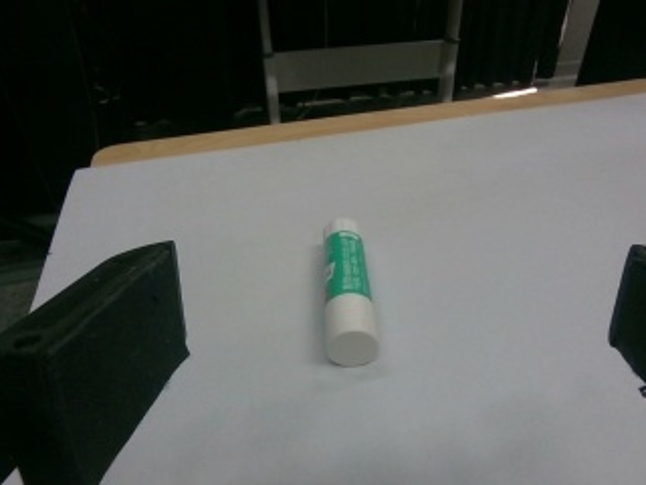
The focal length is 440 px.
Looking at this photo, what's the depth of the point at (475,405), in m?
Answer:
0.195
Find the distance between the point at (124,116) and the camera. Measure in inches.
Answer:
70.3
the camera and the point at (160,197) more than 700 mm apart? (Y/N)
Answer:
N
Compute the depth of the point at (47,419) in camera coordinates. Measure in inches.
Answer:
2.3
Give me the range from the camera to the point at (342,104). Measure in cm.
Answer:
221.9
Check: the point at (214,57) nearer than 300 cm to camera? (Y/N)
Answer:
Y
